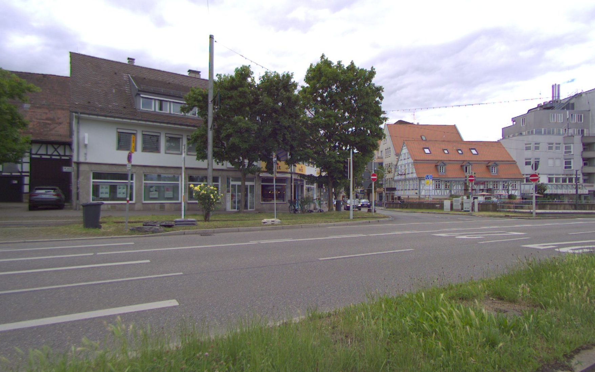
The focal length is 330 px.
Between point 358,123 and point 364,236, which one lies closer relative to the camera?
point 364,236

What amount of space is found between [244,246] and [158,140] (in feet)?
64.6

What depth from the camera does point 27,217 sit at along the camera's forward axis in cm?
1722

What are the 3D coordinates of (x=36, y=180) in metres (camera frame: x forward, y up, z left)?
(33.34, 0.51, 26.25)

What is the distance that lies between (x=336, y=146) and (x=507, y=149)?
59.2 metres

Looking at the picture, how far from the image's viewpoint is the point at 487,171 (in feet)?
187

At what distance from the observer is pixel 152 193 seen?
25.3 meters

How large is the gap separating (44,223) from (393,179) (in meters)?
61.2

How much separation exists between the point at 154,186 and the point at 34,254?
61.8 ft

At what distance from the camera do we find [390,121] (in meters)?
75.9

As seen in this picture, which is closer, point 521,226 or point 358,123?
point 521,226

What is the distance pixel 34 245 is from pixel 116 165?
1648 cm

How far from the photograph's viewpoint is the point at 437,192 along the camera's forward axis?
185ft

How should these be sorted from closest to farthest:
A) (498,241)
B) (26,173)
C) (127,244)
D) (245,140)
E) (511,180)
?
1. (127,244)
2. (498,241)
3. (245,140)
4. (26,173)
5. (511,180)

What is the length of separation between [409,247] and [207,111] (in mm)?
15775

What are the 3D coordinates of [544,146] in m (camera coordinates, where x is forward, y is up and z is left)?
(65.88, 7.39, -48.48)

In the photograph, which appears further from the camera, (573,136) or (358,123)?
(573,136)

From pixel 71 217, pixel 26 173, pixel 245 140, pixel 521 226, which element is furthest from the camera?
pixel 26 173

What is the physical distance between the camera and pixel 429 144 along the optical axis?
200 feet

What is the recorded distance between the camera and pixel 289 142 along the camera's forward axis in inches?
905

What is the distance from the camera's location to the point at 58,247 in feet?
27.3

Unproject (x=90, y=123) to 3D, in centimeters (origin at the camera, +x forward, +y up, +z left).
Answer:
(2280, 412, 1421)

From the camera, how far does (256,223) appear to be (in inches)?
534
